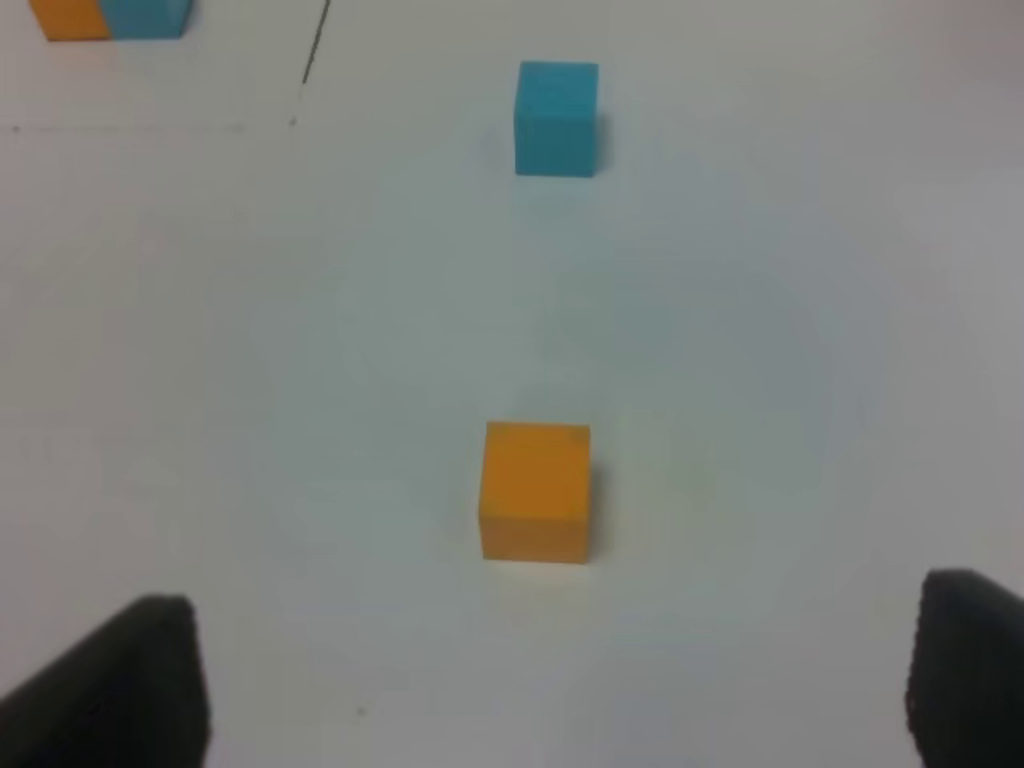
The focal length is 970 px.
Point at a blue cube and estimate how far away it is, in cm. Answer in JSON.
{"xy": [559, 117], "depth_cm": 48.1}
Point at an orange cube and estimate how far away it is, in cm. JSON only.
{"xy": [536, 492], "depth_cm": 35.7}
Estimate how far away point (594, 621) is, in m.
0.368
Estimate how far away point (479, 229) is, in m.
0.488
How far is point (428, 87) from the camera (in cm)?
55.4
